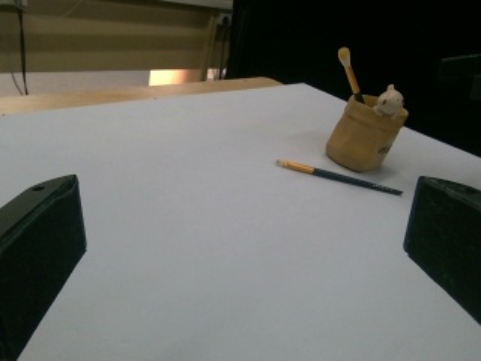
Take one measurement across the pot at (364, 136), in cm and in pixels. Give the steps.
Real size ≈ 7.3 cm
Edges: (346, 168), (376, 112)
Size in the image = √((376 − 346)² + (168 − 112)²) = 64 px
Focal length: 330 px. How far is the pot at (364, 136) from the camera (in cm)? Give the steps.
Depth = focal length × real size / size in the image = 330 × 7.3 / 64 = 37.6 cm
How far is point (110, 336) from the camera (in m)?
0.18
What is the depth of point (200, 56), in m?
1.97
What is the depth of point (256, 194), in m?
0.32
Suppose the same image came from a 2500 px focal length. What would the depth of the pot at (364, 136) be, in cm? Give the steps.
Depth = focal length × real size / size in the image = 2500 × 7.3 / 64 = 285.2 cm
